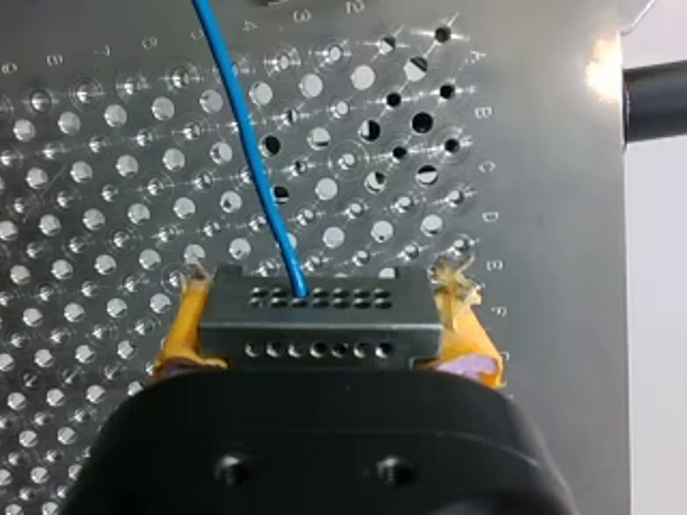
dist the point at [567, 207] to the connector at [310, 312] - 19.5 cm.
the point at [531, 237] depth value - 28.2 cm.
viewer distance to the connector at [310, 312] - 11.3 cm.
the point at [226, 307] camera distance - 11.4 cm.
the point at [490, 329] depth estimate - 29.4 cm.
